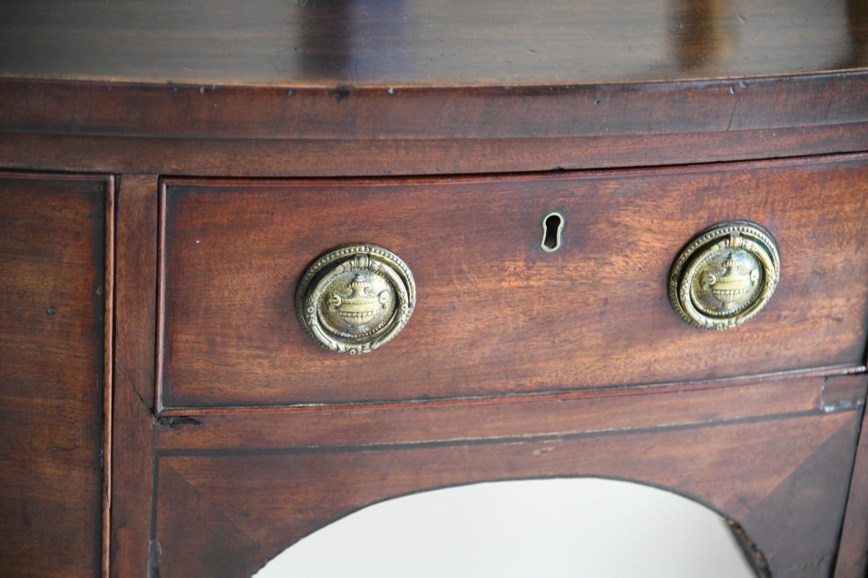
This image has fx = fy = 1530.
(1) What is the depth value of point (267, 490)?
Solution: 79.1 centimetres
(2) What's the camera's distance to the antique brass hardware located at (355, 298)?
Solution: 73.6 centimetres
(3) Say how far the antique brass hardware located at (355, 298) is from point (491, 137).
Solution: 10.1 centimetres
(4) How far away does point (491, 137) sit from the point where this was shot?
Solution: 72.3 centimetres
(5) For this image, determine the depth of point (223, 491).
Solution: 78.6 centimetres
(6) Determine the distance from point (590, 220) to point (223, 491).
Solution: 23.3 centimetres
